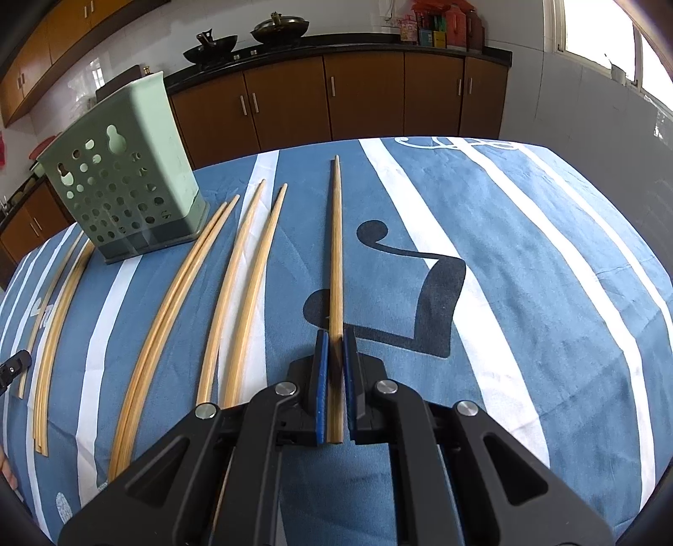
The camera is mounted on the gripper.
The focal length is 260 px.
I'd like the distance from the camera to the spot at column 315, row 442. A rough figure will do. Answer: The spot at column 315, row 442 is at a depth of 0.07 m.
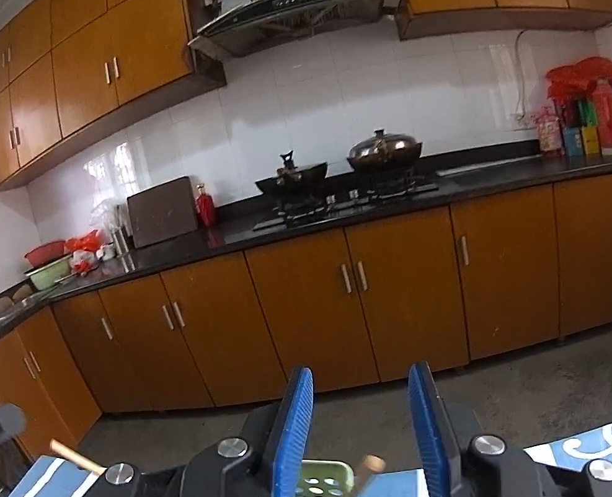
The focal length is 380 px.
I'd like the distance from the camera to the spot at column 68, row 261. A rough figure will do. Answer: The spot at column 68, row 261 is at a depth of 2.00 m.
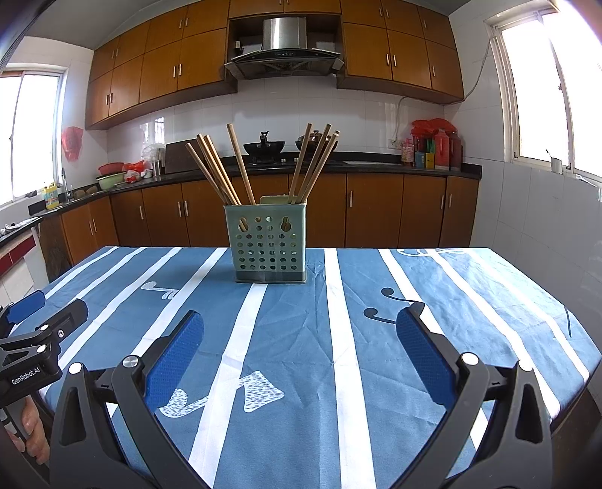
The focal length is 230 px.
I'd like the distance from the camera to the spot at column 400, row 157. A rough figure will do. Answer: The spot at column 400, row 157 is at a depth of 1.92 m.
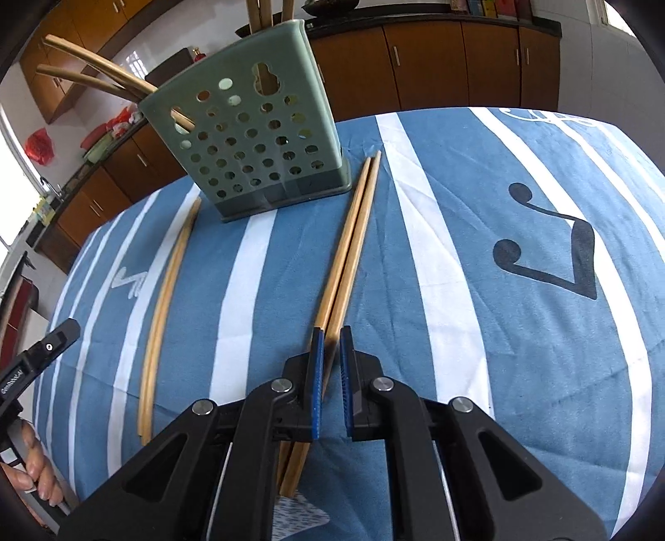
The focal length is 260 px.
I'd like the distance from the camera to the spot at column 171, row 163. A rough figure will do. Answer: The spot at column 171, row 163 is at a depth of 1.26 m.
